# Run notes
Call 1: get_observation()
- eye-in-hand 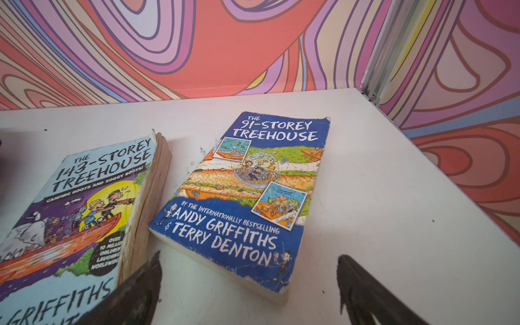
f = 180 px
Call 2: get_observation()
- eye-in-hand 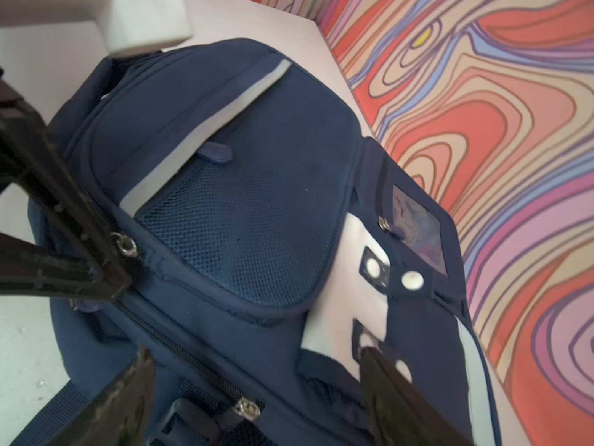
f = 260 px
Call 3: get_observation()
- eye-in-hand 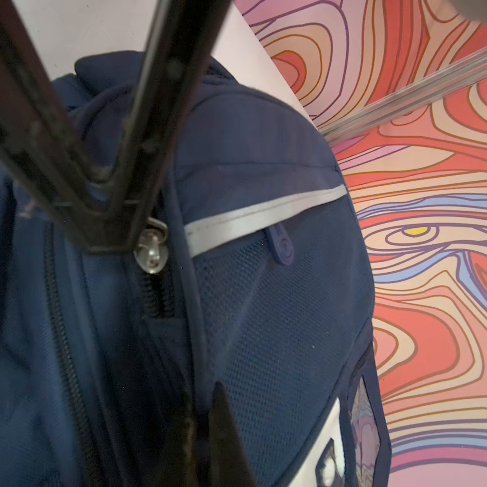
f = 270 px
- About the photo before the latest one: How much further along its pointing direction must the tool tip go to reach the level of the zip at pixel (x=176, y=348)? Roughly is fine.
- 1 inch
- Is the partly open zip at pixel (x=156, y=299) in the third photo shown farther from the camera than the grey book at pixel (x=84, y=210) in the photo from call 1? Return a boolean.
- false
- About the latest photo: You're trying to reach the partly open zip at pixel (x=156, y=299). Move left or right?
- left
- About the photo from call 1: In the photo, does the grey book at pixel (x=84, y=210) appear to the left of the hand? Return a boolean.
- true
